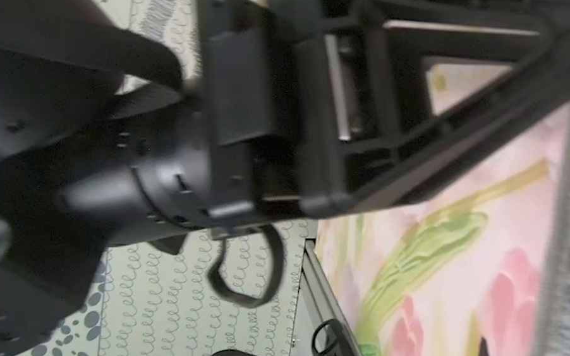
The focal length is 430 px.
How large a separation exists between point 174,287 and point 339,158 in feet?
2.00

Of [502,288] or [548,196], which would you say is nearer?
[548,196]

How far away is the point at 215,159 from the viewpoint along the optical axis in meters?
0.12

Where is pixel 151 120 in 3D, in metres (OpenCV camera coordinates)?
(-0.044, -0.020, 0.167)

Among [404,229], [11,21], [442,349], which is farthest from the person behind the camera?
[404,229]

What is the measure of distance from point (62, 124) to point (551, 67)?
15.5 cm

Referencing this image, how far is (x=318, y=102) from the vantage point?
4.56 inches

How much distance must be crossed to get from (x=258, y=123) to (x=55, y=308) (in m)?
0.12

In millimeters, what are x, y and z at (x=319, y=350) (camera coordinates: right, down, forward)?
(44, 180, 501)

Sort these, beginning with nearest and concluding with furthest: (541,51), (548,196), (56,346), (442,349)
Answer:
(541,51)
(548,196)
(442,349)
(56,346)

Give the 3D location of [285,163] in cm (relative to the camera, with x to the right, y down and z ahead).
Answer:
(0.1, -0.4, 12.1)

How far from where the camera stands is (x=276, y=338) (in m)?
0.72

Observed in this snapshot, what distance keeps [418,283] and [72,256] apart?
19.9 centimetres

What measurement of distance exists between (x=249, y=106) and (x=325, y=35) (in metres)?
0.03

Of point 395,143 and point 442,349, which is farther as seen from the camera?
point 442,349

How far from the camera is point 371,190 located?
0.359 feet

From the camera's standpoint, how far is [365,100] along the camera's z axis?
0.12m

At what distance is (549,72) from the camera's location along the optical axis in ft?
0.32

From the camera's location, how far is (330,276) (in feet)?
1.71

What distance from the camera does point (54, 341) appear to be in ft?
2.21

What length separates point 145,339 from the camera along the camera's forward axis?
0.69 metres

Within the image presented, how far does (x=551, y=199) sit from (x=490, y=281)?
0.199 ft

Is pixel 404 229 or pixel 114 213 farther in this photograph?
pixel 404 229
